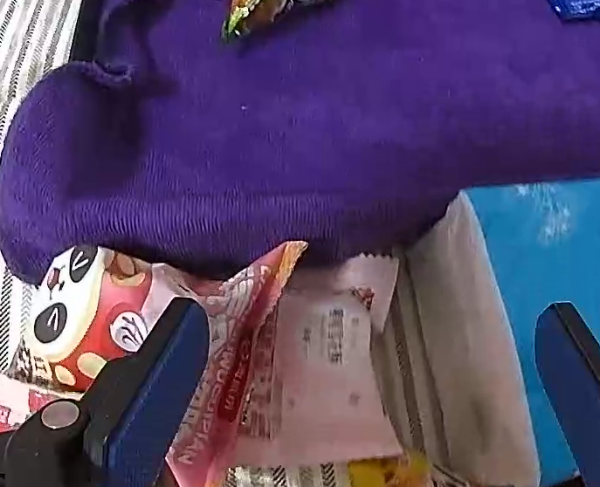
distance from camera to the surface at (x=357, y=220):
166 millimeters.
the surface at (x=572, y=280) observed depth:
133 millimeters.
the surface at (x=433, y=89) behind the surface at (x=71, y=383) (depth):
95 millimeters.
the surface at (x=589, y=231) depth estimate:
139 millimeters.
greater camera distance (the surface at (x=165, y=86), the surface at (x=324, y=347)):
The surface at (x=165, y=86).
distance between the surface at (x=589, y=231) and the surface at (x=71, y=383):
149 millimeters.
